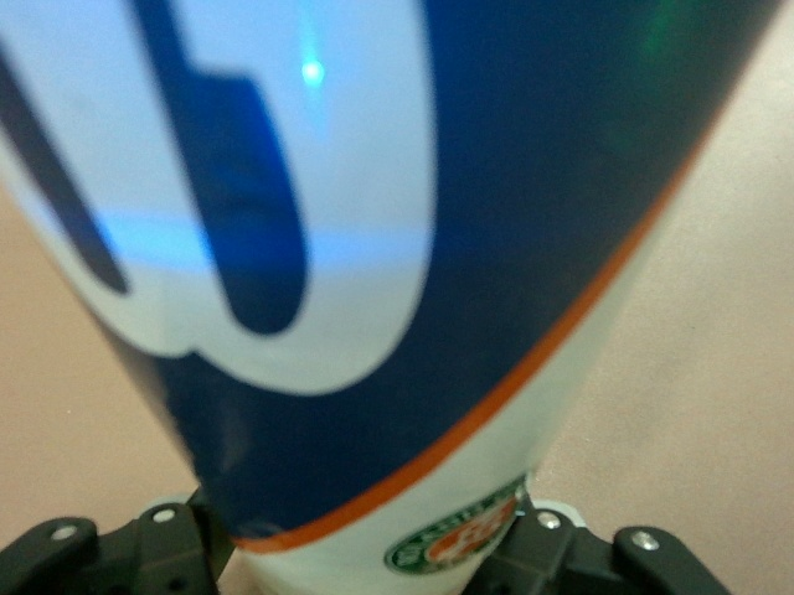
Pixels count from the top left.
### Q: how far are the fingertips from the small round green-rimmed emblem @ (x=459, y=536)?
About 8.6cm straight-line.

